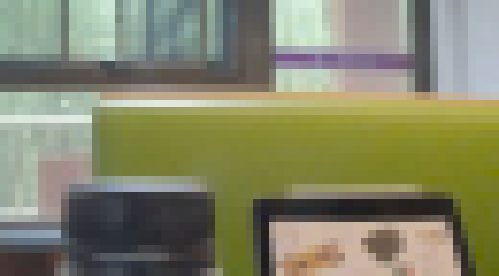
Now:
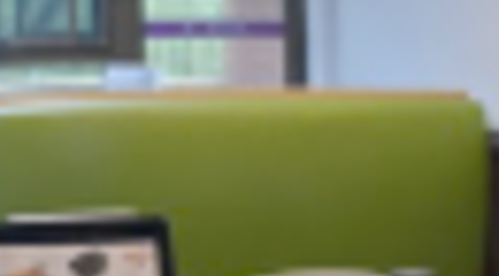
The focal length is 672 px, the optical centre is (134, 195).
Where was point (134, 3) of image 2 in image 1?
[265, 31]
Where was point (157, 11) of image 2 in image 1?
[287, 40]
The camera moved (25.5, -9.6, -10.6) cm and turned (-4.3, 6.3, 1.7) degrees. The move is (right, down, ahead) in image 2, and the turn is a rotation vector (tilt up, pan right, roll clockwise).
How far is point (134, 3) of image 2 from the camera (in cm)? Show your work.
In image 1: (265, 31)
Lens distortion: too large to triangulate
Depth by eye: about 321.5 cm
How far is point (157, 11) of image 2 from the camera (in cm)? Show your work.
In image 1: (287, 40)
Lens distortion: too large to triangulate
Depth by eye: about 325.8 cm
